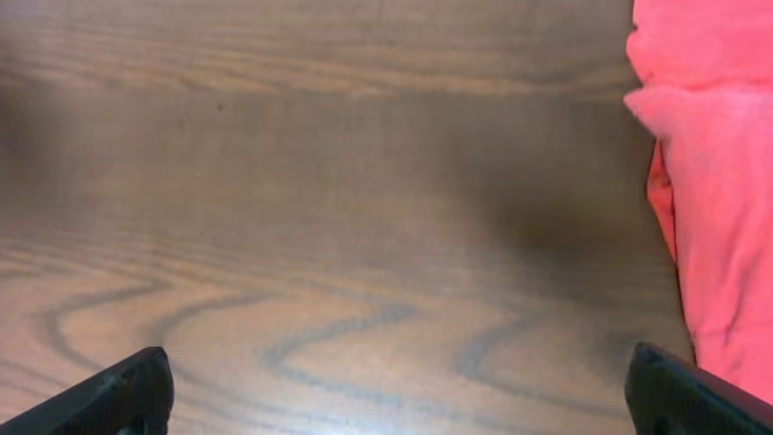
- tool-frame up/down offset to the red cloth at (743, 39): Up: 0.046 metres.
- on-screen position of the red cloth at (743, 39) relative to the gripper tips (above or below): Above.
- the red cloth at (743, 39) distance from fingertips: 0.413 metres.
